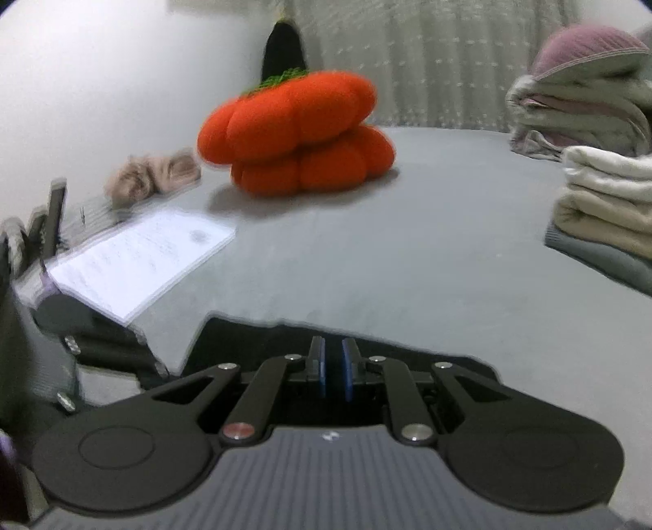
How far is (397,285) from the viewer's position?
286mm

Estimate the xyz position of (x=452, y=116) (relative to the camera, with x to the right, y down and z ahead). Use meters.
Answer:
(0.893, -1.126, 1.885)

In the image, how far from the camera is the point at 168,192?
2.422 feet

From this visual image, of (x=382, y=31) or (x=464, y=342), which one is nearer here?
(x=464, y=342)

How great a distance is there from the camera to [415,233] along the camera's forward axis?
370 millimetres

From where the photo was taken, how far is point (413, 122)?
2.061 meters

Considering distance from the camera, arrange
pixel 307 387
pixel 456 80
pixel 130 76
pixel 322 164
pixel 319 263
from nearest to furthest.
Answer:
pixel 307 387, pixel 319 263, pixel 322 164, pixel 130 76, pixel 456 80

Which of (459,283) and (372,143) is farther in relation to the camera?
(372,143)

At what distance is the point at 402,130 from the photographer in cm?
119.1

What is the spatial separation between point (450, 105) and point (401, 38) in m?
0.640

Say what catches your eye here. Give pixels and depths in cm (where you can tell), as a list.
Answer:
- orange pumpkin plush [298, 134]: 46.5 cm
- black garment [252, 334]
- beige cloth [155, 175]: 73.3 cm

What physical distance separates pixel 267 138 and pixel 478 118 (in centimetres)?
200.1

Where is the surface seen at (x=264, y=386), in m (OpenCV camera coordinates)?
(-0.018, 0.032, 0.077)

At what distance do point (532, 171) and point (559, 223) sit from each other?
0.394m

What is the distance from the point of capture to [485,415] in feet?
0.203

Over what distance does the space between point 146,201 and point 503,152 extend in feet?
3.419

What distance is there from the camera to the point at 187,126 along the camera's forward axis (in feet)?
5.610

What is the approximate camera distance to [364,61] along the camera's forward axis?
195.8 centimetres
